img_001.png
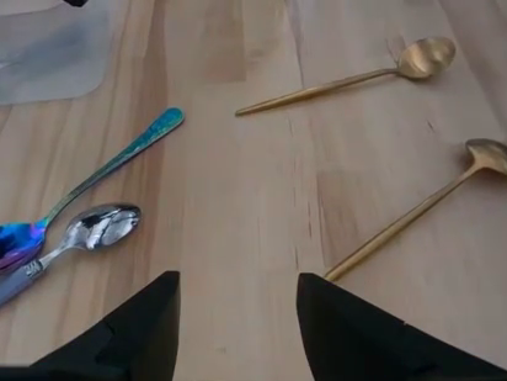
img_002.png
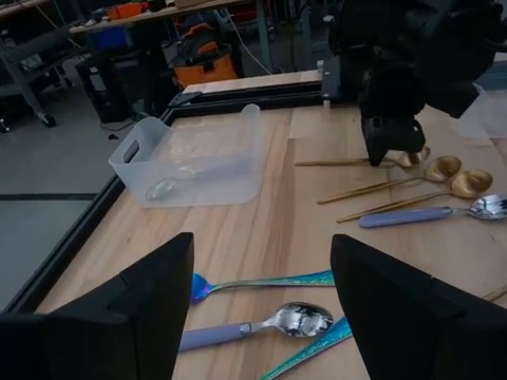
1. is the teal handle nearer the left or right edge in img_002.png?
right
